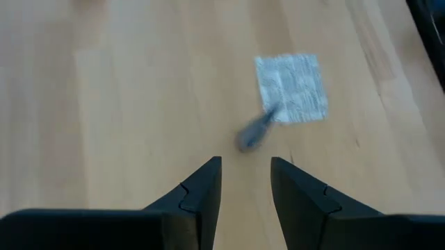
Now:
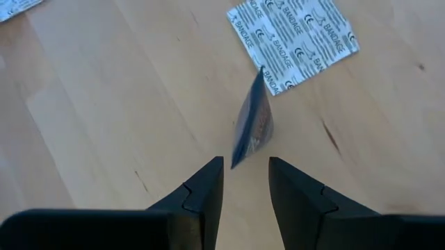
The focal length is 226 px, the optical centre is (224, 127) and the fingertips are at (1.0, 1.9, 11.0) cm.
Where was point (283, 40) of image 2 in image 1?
[284, 92]
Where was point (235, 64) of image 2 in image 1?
[248, 95]
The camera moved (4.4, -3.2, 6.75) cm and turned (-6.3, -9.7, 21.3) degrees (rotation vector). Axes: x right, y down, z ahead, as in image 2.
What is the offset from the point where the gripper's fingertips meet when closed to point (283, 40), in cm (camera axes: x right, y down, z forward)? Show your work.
Match in image 1: (284, 92)
Lens distortion: small
Corrected for the turn = (284, 92) rotated by (6.3, 9.7, -21.3) degrees = (305, 35)
Shift in x = 305 - 283 = 22 px
Pixels from centre = 305 - 224 = 81 px
Depth = (focal length · move right - pixels from centre · move ahead) / shift = (226 · 4.4 - 81 · 6.75) / 22 = (994.4 - 546.75) / 22 = 447.65 / 22 = 20.3 cm
Right of the camera = (x - centre x) · depth / focal length = (283 - 224) · 20.3 / 226 = 5.3 cm
Down from the camera = (y - centre y) · depth / focal length = (40 - 127) · 20.3 / 226 = -7.8 cm
Offset = (right, down, depth) - fingertips = (5.3, -7.8, 20.3) - (1.0, 1.9, 11.0) = (4.3, -9.7, 9.3) cm
Would closing now pinch that exact spot? no
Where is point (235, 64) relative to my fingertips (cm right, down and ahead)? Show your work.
Match in image 1: (248, 95)
Lens distortion: small
Corrected for the turn = (248, 95) rotated by (6.3, 9.7, -21.3) degrees = (269, 54)
Shift in x = 269 - 235 = 34 px
Pixels from centre = 269 - 224 = 45 px
Depth = (focal length · move right - pixels from centre · move ahead) / shift = (226 · 4.4 - 45 · 6.75) / 34 = (994.4 - 303.75) / 34 = 690.65 / 34 = 20.3 cm
Right of the camera = (x - centre x) · depth / focal length = (235 - 224) · 20.3 / 226 = 1.0 cm
Down from the camera = (y - centre y) · depth / focal length = (64 - 127) · 20.3 / 226 = -5.7 cm
Offset = (right, down, depth) - fingertips = (1.0, -5.7, 20.3) - (1.0, 1.9, 11.0) = (0.0, -7.6, 9.3) cm
Would closing now pinch that exact spot? no
